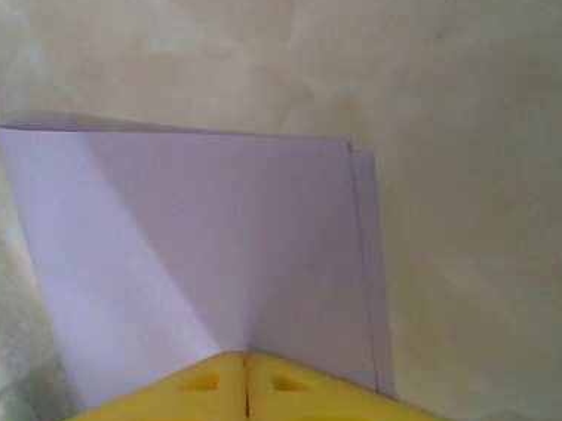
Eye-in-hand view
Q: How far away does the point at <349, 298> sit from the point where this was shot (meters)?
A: Close to 0.075 m.
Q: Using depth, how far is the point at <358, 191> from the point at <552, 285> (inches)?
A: My estimate is 0.9 in.
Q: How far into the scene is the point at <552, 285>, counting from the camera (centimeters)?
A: About 5.7 cm from the camera.
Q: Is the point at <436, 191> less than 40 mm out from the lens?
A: No
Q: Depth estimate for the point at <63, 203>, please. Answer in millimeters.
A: The camera is 119 mm from the point at <63, 203>.
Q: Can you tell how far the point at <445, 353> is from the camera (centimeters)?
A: The point at <445, 353> sits about 6.9 cm away.
